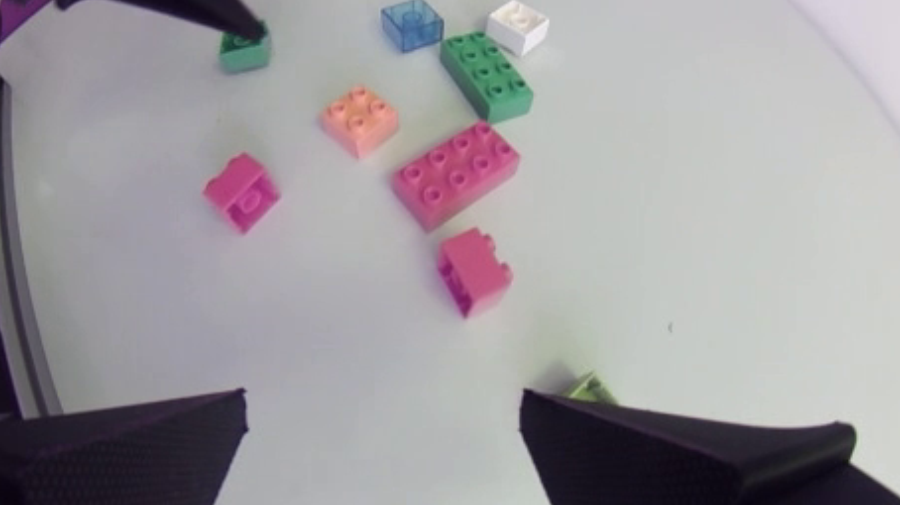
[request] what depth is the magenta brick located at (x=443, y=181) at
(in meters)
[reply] 0.223 meters
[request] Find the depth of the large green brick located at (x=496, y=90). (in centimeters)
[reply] 24.0 centimeters
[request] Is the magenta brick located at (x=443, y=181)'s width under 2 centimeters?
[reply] no
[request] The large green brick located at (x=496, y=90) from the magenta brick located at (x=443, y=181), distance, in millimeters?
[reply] 72 millimeters
